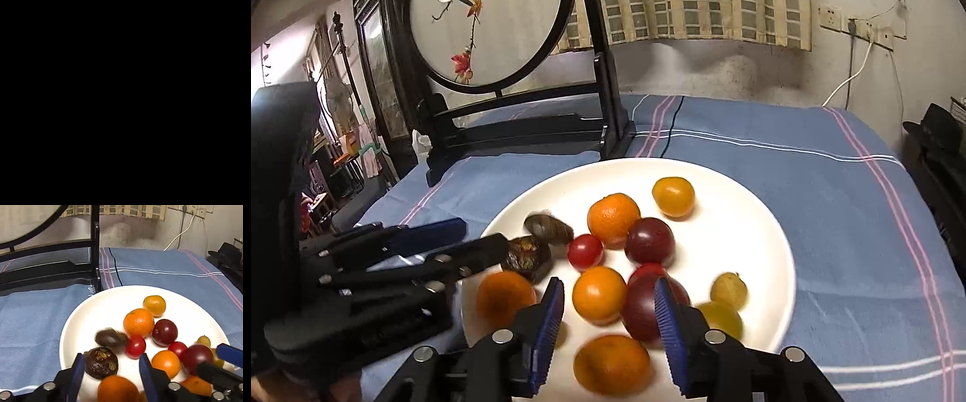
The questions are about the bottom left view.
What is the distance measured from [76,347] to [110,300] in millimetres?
108

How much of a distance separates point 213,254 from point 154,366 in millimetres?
1180

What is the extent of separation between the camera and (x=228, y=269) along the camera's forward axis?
3.149 ft

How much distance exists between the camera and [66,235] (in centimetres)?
86.1

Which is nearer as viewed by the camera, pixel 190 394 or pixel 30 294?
pixel 190 394

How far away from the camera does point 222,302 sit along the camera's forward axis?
34.5cm

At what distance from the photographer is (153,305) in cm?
25.6

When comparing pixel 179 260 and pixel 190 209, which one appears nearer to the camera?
pixel 179 260

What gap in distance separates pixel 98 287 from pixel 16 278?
0.187 meters

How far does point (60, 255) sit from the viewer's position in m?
0.454

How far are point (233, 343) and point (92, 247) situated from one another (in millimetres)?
343

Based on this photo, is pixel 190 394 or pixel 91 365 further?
pixel 91 365

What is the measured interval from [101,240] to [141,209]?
34.3 cm

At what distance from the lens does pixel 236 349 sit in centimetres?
12.1

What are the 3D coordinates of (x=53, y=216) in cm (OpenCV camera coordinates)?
(-12.1, -16.5, 23.2)

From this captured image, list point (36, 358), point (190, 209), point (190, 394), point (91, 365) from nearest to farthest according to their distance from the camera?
point (190, 394) < point (91, 365) < point (36, 358) < point (190, 209)

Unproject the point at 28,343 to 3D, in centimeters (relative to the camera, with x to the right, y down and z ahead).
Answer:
(-14.8, 6.1, 20.4)

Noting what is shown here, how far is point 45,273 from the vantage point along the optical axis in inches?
11.43

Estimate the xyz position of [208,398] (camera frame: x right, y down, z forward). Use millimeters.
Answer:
(51, 51, 64)

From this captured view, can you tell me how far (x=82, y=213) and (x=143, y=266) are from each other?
61.9 cm

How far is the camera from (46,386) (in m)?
0.069

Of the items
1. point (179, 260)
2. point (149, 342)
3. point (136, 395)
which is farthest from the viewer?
point (179, 260)

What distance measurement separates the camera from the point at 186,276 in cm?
42.9
